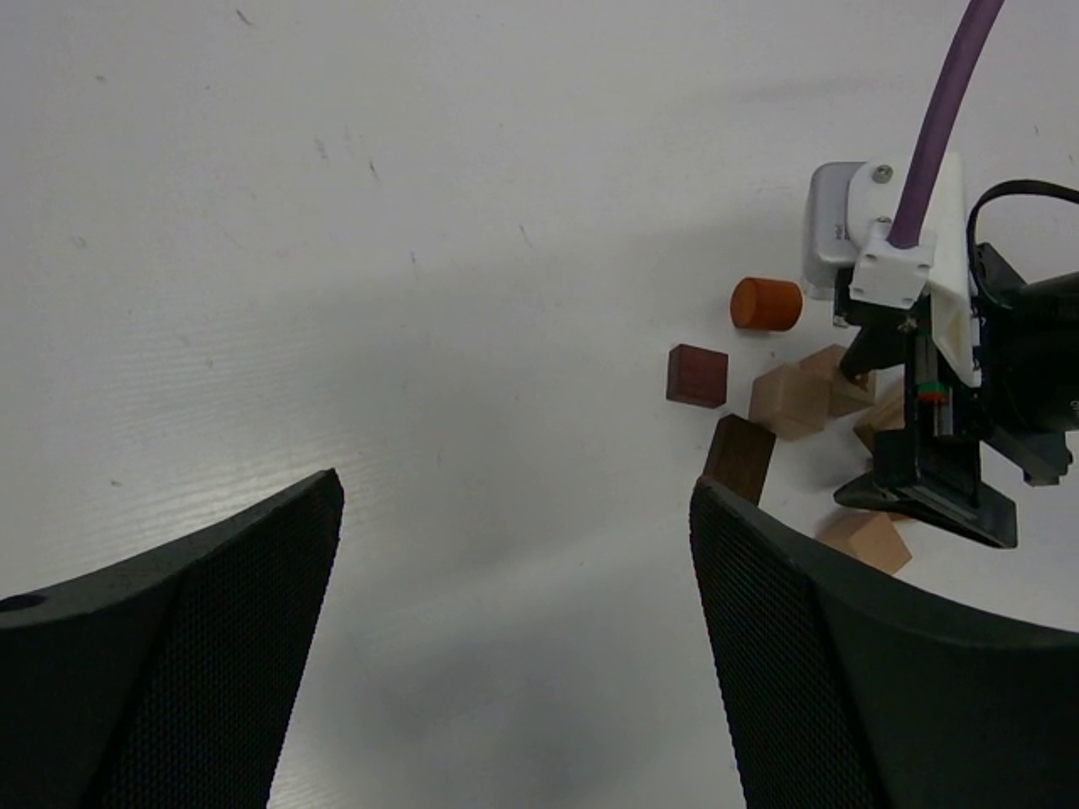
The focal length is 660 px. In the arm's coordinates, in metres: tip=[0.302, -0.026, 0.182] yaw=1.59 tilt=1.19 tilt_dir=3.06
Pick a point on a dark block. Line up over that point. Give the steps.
Dark block: pixel (695, 369)
Where the gripper would land: (435, 548)
Offset right in the image ≈ 0.131 m
Offset up in the image ≈ 0.098 m
Image right, in the arm's axes = (cos(yaw), sin(yaw)) = (cos(1.59), sin(1.59)) = (-0.019, 1.000)
Image up, in the arm's axes = (-sin(yaw), cos(yaw)) = (-1.000, -0.019)
Move = offset right × image right + offset up × image up = 0.131 × (-0.019, 1.000) + 0.098 × (-1.000, -0.019) = (-0.100, 0.129) m
Goal = tip + move = (0.302, -0.026) + (-0.100, 0.129) = (0.202, 0.103) m
Length of the move = √((-0.100)² + 0.129²) = 0.163 m
Lined up before the move (within 0.02 m)? 0.163 ≥ 0.02, so no
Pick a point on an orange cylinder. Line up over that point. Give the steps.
Orange cylinder: pixel (766, 304)
Where the gripper would land: (435, 548)
Offset right in the image ≈ 0.171 m
Offset up in the image ≈ 0.137 m
Image right, in the arm's axes = (cos(yaw), sin(yaw)) = (cos(1.59), sin(1.59)) = (-0.019, 1.000)
Image up, in the arm's axes = (-sin(yaw), cos(yaw)) = (-1.000, -0.019)
Move = offset right × image right + offset up × image up = 0.171 × (-0.019, 1.000) + 0.137 × (-1.000, -0.019) = (-0.140, 0.168) m
Goal = tip + move = (0.302, -0.026) + (-0.140, 0.168) = (0.162, 0.142) m
Length of the move = √((-0.140)² + 0.168²) = 0.219 m
Lined up before the move (within 0.02 m)? 0.219 ≥ 0.02, so no
